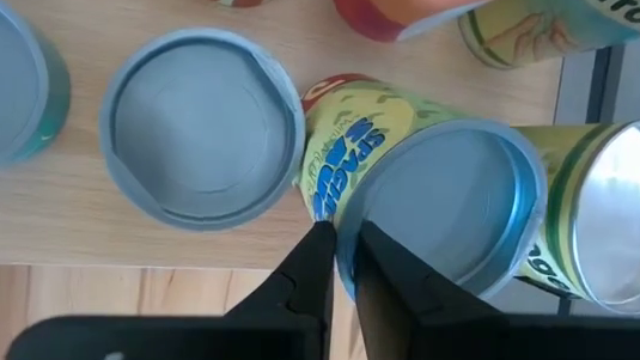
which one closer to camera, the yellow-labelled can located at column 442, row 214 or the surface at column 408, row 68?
The yellow-labelled can located at column 442, row 214
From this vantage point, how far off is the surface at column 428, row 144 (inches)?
4.5 inches
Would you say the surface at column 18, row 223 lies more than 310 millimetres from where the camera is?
No
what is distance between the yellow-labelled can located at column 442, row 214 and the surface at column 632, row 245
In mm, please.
75 millimetres
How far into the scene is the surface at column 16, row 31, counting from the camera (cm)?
12.6 centimetres
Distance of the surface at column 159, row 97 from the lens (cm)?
12.1 centimetres
